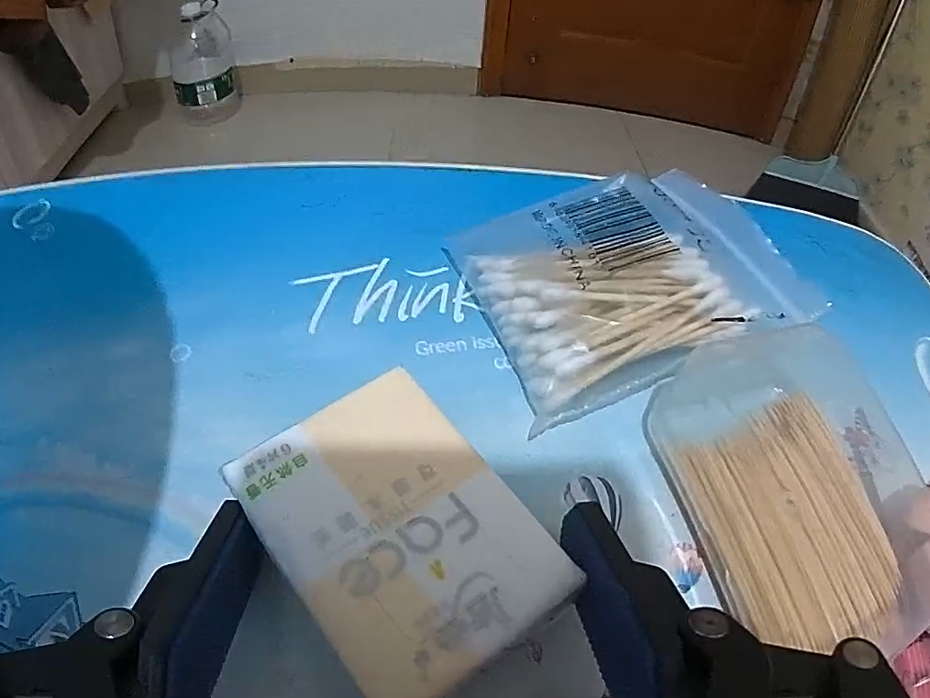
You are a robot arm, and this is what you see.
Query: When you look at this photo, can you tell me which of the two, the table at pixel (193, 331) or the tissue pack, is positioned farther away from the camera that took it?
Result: I'd go with the table.
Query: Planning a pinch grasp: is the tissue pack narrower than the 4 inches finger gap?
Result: yes
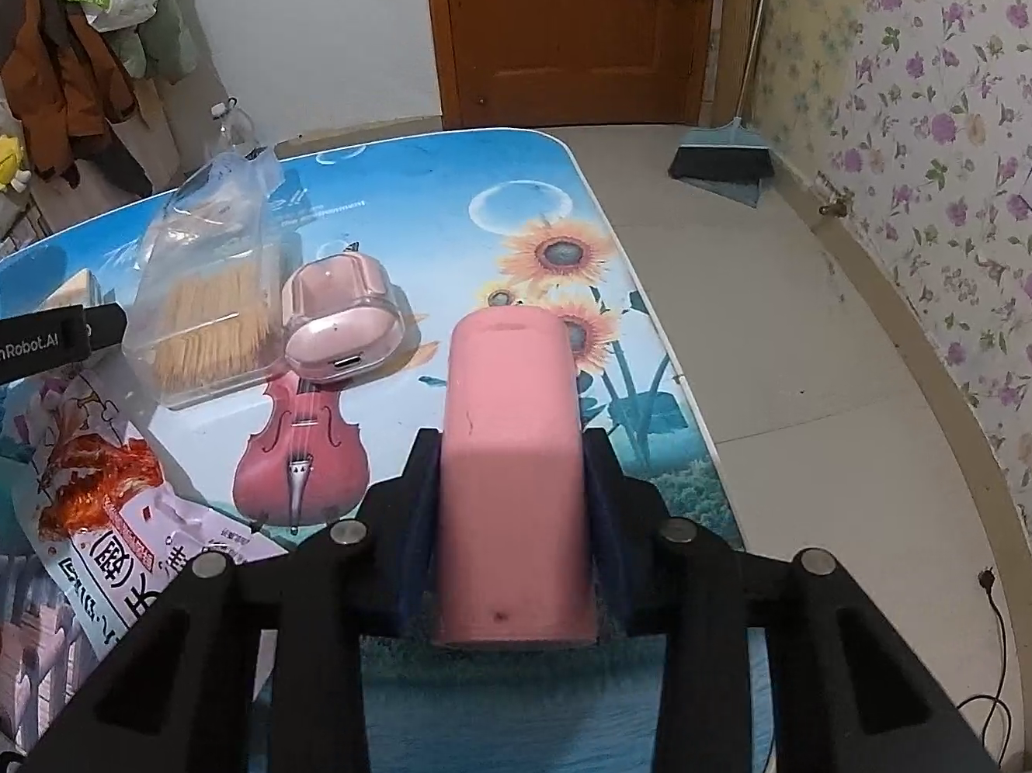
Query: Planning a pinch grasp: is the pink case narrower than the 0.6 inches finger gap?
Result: no
